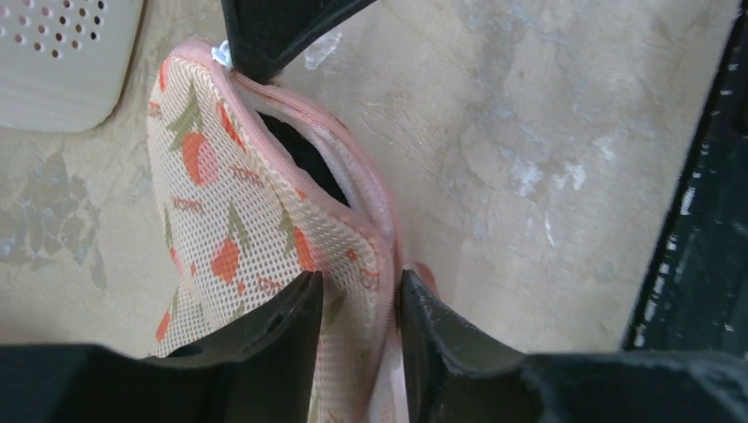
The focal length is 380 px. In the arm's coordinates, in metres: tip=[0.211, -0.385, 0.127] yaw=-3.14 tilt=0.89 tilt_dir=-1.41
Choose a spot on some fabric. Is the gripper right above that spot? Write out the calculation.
Fabric: pixel (258, 226)
Where the gripper would land: (360, 276)
Gap right in the image ≈ -0.047 m
Gap up in the image ≈ 0.019 m
Image right, in the arm's axes = (cos(yaw), sin(yaw)) = (cos(-3.14), sin(-3.14)) = (-1.000, -0.002)
Image up, in the arm's axes = (-sin(yaw), cos(yaw)) = (0.002, -1.000)
Move = gap right * image right + gap up * image up = -0.047 * (-1.000, -0.002) + 0.019 * (0.002, -1.000) = (0.047, -0.019) m
New position = tip + move = (0.211, -0.385) + (0.047, -0.019) = (0.258, -0.404) m
Length of the move = sqrt(0.047^2 + (-0.019)^2) = 0.051 m
Lined up (within 0.02 m)? 0.051 >= 0.02, so no
